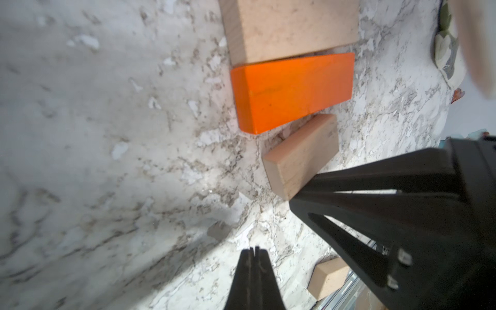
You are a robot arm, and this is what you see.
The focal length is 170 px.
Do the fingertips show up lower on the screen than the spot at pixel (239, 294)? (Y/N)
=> N.
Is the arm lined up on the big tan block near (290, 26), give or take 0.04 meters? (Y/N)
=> N.
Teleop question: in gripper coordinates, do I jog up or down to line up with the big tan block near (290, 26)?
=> It's up in the gripper's frame.
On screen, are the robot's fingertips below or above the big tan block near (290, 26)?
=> In the photo, the robot's fingertips are below the big tan block near (290, 26).
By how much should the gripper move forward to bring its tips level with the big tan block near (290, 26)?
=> About 0.035 meters, forward only.
